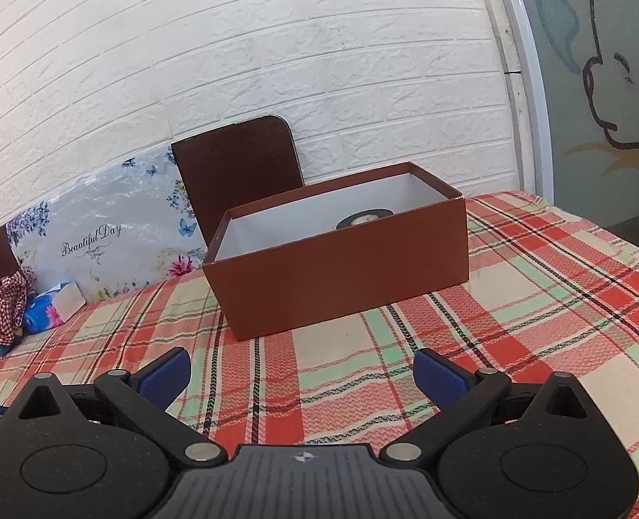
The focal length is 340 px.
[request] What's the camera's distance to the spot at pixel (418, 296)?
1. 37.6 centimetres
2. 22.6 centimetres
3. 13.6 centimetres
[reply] 1
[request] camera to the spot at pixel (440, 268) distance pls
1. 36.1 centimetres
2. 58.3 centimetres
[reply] 1
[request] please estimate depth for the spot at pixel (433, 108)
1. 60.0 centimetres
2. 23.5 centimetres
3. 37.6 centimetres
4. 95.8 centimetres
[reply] 1
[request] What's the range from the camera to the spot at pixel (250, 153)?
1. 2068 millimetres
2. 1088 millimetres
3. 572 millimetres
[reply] 3
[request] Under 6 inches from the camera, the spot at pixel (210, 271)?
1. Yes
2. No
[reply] 2
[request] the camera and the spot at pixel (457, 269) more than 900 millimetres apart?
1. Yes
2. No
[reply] 2
